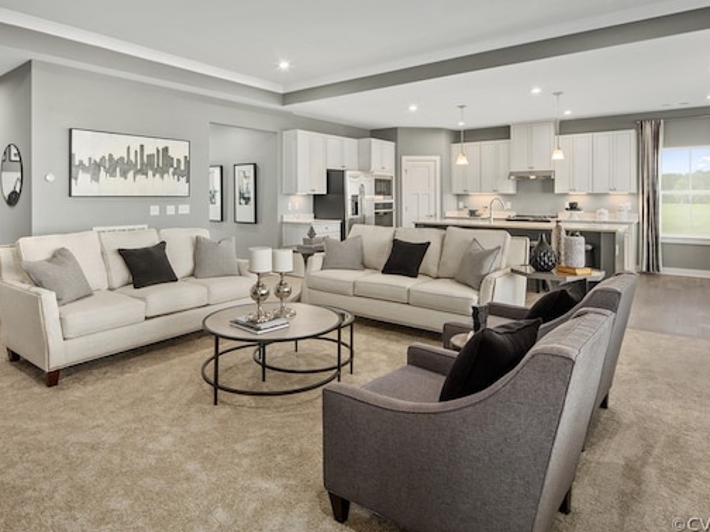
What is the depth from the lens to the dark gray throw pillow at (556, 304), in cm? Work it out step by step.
Edge pixels: (524, 318), (587, 284)
Real size across the line of sight ≈ 36.5 cm
Apparent size = √((587 − 524)² + (318 − 284)²) = 72 px
Focal length ≈ 500 px
Distance = focal length × real size / apparent size = 500 × 36.5 / 72 = 253.5 cm
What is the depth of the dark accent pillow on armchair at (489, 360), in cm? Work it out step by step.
Edge pixels: (438, 398), (540, 320)
Real size across the line of sight ≈ 41.9 cm
Apparent size = √((540 − 438)² + (398 − 320)²) = 128 px
Distance = focal length × real size / apparent size = 500 × 41.9 / 128 = 163.7 cm
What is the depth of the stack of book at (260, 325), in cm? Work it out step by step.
Edge pixels: (230, 323), (289, 324)
Real size across the line of sight ≈ 37.7 cm
Apparent size = √((289 − 230)² + (324 − 323)²) = 59 px
Distance = focal length × real size / apparent size = 500 × 37.7 / 59 = 319.5 cm
